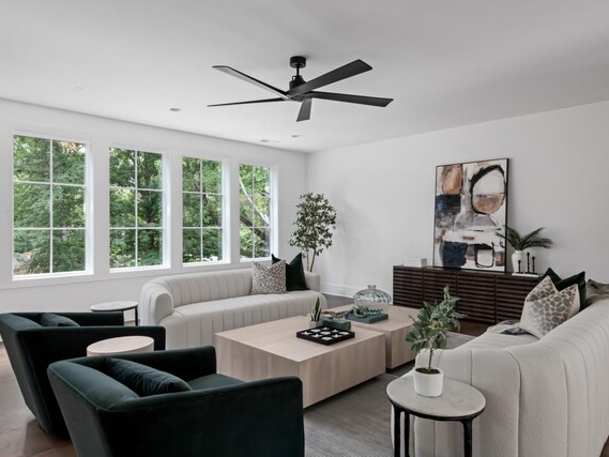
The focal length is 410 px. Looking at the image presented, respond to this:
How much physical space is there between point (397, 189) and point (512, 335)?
3.85 m

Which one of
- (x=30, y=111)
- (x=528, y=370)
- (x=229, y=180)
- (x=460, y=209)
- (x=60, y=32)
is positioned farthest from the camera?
(x=229, y=180)

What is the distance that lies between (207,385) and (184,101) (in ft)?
11.2

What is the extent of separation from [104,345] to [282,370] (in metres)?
1.16

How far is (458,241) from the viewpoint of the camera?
18.9 feet

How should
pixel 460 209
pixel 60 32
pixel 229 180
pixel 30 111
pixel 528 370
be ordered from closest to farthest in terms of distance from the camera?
pixel 528 370 < pixel 60 32 < pixel 30 111 < pixel 460 209 < pixel 229 180

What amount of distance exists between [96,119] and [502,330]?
17.2 feet

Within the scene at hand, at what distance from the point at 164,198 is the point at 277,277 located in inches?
89.9

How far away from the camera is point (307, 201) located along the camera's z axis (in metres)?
7.21

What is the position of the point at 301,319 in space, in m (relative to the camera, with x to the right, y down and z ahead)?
(-0.03, 0.89, 3.97)

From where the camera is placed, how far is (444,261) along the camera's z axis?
5886 millimetres

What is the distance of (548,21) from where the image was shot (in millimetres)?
2767

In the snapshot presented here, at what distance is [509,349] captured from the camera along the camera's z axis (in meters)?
1.82

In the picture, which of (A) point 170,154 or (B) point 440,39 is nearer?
(B) point 440,39

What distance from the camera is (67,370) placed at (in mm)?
1601

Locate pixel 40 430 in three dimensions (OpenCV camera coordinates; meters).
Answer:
(-1.68, 1.28, 2.59)

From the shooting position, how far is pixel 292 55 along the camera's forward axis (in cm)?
331

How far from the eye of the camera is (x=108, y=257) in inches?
212

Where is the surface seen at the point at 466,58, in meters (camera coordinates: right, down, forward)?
(1.35, -1.42, 3.39)

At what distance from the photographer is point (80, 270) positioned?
5.28 m

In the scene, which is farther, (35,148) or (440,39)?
(35,148)

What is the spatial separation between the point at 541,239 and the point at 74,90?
5659mm
